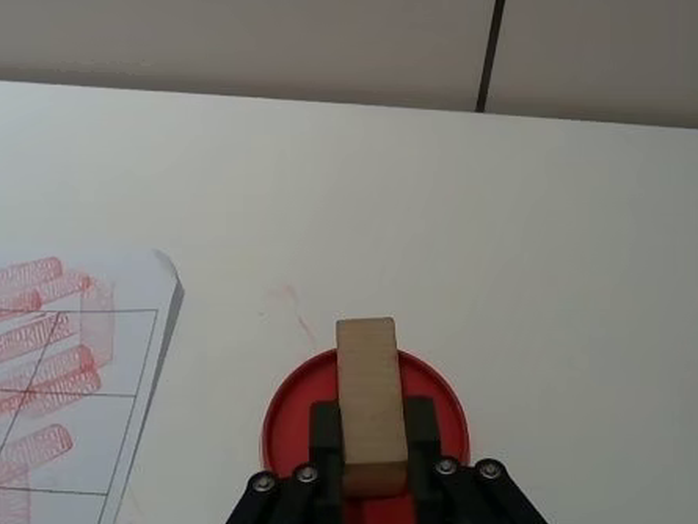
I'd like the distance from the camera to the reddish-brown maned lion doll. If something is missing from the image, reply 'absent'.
absent

